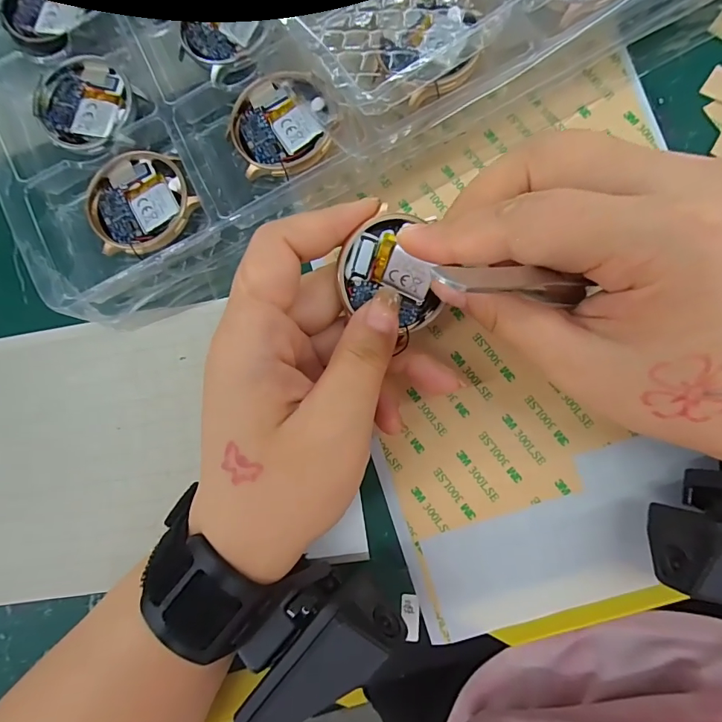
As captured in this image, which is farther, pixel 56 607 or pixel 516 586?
pixel 56 607

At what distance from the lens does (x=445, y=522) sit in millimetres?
195

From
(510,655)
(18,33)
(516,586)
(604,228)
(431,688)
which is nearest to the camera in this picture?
(604,228)

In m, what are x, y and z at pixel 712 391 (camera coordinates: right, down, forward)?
(0.093, 0.008, 0.116)

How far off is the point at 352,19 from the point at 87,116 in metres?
0.127

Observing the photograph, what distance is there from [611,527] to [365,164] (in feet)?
0.643

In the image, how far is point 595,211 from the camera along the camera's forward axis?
113mm

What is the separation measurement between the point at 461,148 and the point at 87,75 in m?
0.178

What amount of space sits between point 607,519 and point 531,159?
151mm

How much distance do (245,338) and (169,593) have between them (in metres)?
0.087

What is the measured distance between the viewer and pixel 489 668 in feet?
0.965

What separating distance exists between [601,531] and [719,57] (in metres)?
0.220

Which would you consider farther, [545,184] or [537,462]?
[537,462]

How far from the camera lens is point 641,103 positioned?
0.664 ft

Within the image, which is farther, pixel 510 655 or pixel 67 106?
pixel 510 655

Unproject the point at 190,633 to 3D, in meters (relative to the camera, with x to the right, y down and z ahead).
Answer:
(-0.055, 0.088, 0.142)

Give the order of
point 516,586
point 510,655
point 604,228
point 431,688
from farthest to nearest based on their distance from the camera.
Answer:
point 431,688 > point 510,655 > point 516,586 > point 604,228

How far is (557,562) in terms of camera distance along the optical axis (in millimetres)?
189

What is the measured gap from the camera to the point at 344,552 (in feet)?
0.645

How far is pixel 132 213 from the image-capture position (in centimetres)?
19.3

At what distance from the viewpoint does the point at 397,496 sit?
199 mm

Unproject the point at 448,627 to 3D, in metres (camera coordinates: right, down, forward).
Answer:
(0.038, 0.115, 0.191)

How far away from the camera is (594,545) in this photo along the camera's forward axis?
0.618 feet
